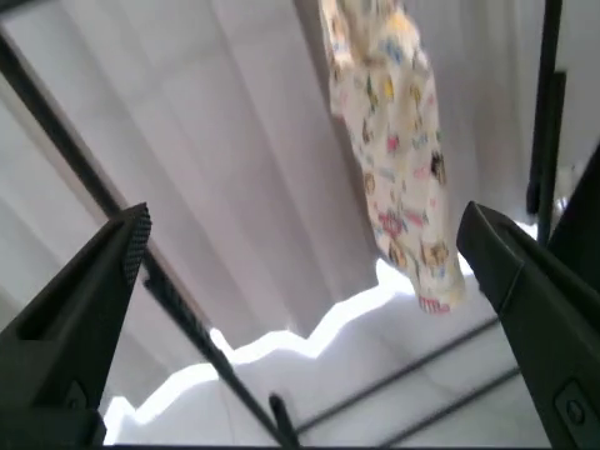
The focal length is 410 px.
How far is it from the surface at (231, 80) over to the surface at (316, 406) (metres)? I'd say 0.896 metres.
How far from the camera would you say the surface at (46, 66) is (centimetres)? That's 75.4 centimetres.
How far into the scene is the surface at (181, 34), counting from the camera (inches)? I'd estimate 32.0 inches.
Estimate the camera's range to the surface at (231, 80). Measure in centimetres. Close to 90.0 centimetres.
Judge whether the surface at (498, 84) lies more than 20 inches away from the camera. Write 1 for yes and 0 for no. 1
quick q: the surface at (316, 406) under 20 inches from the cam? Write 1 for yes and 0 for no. 0
